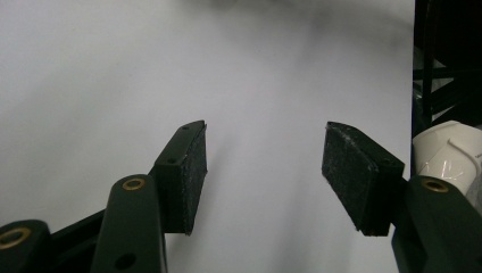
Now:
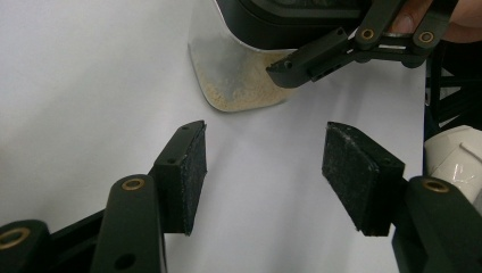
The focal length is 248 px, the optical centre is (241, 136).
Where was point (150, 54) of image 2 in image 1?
[117, 57]
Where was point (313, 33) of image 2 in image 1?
moved
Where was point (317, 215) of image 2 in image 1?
[299, 222]
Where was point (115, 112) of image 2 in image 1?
[77, 121]
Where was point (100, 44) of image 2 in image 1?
[61, 49]
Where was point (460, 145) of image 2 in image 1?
[449, 141]
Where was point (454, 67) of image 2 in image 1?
[446, 58]
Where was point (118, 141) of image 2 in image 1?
[81, 153]
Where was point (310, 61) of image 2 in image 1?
moved
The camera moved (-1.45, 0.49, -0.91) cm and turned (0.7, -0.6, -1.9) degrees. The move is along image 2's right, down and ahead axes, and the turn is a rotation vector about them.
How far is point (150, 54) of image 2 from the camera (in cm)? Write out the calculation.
Same point in image 1: (117, 57)
Lens distortion: small
Corrected for the turn = (117, 57) rotated by (-0.7, 0.6, 1.9) degrees = (123, 57)
Disparity in x = 123 − 150 = -27 px
Pixels from centre = 123 − 241 = -118 px
Depth = (focal length × move right − pixels from centre × move ahead) / disparity = (248 × (-1.45) − (-118) × (-0.91)) / (-27) = (-359.6 − 107.38) / (-27) = -466.98 / (-27) = 17.3 cm
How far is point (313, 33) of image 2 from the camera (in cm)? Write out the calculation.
Same point in image 1: it moved, so can't triangulate
Estimated depth ≈ 11.3 cm
